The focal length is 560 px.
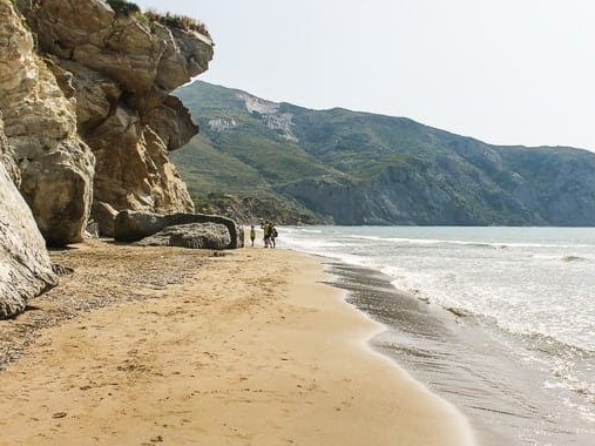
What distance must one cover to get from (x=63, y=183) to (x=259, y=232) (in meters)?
46.7

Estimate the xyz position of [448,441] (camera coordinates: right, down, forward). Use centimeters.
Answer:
(143, 206, 527)

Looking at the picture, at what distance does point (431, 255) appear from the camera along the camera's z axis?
36.7 meters

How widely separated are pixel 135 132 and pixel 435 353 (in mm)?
32434

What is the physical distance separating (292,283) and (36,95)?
1382cm

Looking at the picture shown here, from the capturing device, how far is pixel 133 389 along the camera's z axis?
19.2 feet

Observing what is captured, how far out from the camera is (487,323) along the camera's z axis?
1210cm

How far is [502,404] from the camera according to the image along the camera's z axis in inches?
260

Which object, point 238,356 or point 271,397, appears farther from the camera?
point 238,356

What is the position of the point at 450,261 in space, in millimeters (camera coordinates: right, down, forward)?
(8710, 2173, 31530)

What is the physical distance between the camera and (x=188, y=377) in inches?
252

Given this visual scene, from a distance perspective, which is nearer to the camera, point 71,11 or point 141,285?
point 141,285

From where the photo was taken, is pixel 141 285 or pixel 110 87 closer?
pixel 141 285

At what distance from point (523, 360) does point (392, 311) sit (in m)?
4.84

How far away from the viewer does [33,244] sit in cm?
1079

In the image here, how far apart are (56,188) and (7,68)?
215 inches

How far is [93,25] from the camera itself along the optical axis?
1431 inches

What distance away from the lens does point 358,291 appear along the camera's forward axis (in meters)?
17.0

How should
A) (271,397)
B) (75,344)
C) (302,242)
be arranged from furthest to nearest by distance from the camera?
(302,242)
(75,344)
(271,397)

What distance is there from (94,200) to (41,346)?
28.5m

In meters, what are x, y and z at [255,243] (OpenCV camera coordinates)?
(-3.09, 1.50, 41.35)

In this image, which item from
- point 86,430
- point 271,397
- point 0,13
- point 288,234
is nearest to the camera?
point 86,430

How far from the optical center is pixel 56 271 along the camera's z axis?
1364 cm
